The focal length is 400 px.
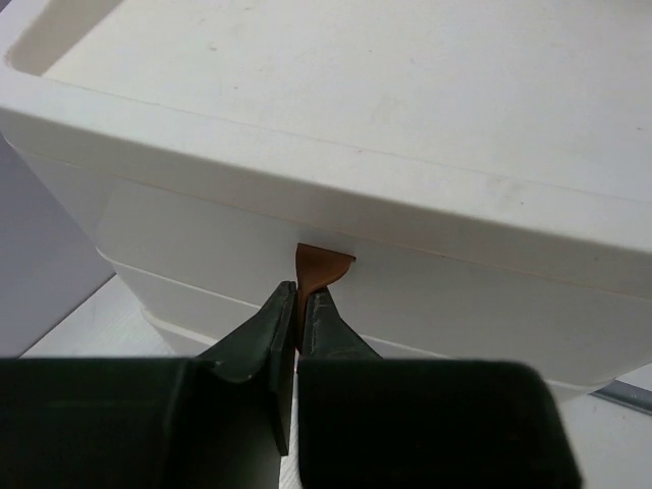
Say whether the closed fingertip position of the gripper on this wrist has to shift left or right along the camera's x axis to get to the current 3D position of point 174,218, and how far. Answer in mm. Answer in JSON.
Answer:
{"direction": "left", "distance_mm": 45}

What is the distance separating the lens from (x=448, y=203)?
0.339 ft

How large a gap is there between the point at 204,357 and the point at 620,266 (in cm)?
10.6

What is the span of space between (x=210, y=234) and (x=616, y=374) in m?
0.16

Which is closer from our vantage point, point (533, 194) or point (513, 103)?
point (533, 194)

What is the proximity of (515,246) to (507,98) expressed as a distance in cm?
6.2

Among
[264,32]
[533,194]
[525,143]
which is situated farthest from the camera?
[264,32]

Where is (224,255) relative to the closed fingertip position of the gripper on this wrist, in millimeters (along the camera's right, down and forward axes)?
(-30, -14, 2)

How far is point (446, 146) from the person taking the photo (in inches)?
4.97

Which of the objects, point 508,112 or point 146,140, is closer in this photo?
point 146,140

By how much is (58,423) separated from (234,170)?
0.293 feet

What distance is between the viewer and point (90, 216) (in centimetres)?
15.6

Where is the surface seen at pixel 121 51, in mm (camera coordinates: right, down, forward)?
(-74, -75, 150)

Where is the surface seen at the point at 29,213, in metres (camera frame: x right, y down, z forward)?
(-0.206, -0.025, 0.281)

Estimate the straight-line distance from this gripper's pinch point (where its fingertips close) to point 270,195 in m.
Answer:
0.05

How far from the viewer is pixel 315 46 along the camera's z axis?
153 millimetres

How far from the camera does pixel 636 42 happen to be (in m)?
0.16

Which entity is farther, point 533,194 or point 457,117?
point 457,117

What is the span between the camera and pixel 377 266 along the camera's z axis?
13.0 centimetres

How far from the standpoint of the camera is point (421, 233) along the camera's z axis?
11.1 centimetres

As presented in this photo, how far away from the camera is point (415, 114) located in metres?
0.13

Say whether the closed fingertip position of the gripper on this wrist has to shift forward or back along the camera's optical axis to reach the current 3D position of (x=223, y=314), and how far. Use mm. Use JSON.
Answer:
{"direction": "forward", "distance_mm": 54}

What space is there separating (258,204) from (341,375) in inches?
3.68

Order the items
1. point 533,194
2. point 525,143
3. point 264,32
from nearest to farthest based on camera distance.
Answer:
point 533,194 → point 525,143 → point 264,32

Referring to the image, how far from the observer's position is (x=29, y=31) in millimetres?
135

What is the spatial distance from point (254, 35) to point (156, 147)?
0.07 metres

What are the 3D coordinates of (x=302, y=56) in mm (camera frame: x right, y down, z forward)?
(-6, -72, 150)
